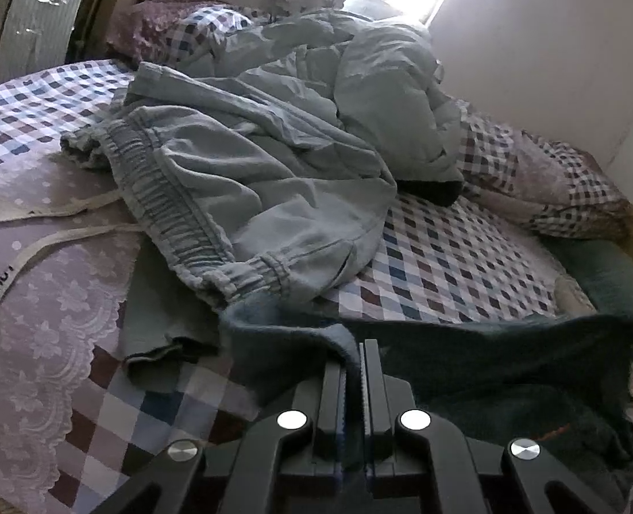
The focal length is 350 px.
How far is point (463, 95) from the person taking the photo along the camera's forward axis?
1242mm

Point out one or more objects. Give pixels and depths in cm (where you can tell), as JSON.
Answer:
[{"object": "dark teal garment", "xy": [500, 367]}, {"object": "checkered bed", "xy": [459, 258], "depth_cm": 58.9}]

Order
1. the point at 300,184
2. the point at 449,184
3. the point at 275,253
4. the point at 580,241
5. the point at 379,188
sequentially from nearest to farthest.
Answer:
the point at 275,253
the point at 300,184
the point at 379,188
the point at 449,184
the point at 580,241

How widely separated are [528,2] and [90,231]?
1.650 metres

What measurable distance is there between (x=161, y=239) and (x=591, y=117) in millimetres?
1796

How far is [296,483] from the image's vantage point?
0.063 metres

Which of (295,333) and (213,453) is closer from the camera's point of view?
(213,453)

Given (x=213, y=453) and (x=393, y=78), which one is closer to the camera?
(x=213, y=453)

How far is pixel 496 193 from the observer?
948 millimetres

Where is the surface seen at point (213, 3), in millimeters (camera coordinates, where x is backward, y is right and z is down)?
(-846, -335, -770)

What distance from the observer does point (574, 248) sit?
40.70 inches

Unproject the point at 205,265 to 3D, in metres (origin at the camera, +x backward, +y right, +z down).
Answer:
(-0.276, -0.090, 0.007)

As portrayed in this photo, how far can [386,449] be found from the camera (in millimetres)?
69

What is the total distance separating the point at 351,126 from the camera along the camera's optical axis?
62.5 cm

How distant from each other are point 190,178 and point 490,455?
28.1 cm

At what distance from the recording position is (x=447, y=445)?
6.3 centimetres

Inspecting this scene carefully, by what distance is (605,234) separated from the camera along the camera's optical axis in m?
1.003

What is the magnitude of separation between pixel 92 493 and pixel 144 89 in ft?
1.231
